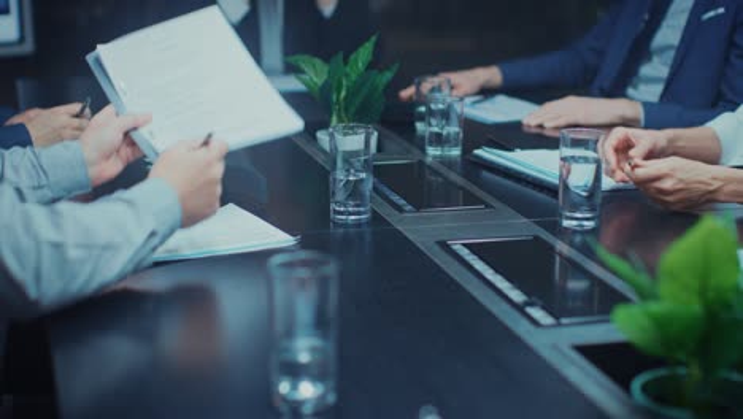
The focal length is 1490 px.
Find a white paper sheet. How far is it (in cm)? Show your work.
Position in the image: (224, 237)
Edge pixels: (157, 249), (296, 238)
Span in pixels = sqrt((296 - 157)^2 + (249 - 238)^2) = 139 px
Actual span ≈ 17.3 cm
Depth = focal length * actual span / span in pixels = 1490 * 17.3 / 139 = 185.4 cm
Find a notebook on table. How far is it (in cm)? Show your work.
Position in the image: (534, 165)
Edge pixels: (473, 153), (634, 188)
Span in pixels = sqrt((634 - 473)^2 + (188 - 153)^2) = 165 px
Actual span ≈ 24.5 cm
Depth = focal length * actual span / span in pixels = 1490 * 24.5 / 165 = 221.2 cm
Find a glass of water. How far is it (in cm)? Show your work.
Position in the image: (304, 330)
Edge pixels: (304, 251), (304, 413)
Span in pixels = 413 - 251 = 162 px
Actual span ≈ 15.5 cm
Depth = focal length * actual span / span in pixels = 1490 * 15.5 / 162 = 142.6 cm
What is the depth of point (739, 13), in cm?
276.8
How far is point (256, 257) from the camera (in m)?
1.80
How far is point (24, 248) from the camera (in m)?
1.56
